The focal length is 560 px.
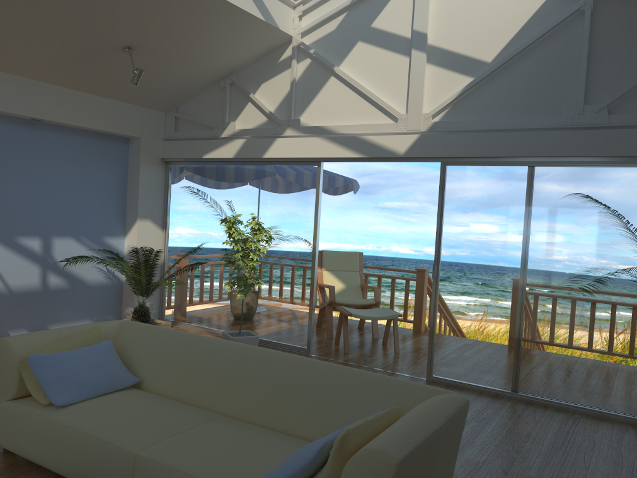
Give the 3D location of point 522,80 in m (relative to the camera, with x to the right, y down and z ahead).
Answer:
(1.69, -1.31, 4.63)

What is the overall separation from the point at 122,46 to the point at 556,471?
4.86 meters

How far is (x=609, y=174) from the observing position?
4.28 metres

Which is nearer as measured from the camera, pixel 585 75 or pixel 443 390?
pixel 443 390

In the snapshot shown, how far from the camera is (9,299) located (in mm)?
5459

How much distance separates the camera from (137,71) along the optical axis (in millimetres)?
5179

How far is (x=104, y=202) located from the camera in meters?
6.31

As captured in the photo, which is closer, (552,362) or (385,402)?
(385,402)

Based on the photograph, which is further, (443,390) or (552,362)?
(552,362)

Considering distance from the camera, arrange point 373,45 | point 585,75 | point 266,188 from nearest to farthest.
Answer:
1. point 585,75
2. point 373,45
3. point 266,188

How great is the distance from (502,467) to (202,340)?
76.1 inches

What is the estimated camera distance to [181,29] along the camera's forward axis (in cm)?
514

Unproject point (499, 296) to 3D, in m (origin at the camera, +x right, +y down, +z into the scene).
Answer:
(1.53, 0.49, 4.71)

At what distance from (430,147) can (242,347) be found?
2676 millimetres

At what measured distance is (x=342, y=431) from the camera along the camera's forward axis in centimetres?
221

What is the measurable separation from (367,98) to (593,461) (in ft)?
11.7

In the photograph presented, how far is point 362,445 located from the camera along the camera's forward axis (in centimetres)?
211

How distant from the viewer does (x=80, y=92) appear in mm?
5738

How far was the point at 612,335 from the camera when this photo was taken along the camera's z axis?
4280 mm

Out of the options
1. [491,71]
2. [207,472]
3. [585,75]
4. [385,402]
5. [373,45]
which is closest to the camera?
[207,472]

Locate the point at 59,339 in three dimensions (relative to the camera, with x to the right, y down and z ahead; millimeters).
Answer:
(-1521, 590, 3278)

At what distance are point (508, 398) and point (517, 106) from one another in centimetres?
243

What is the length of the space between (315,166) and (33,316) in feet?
10.7
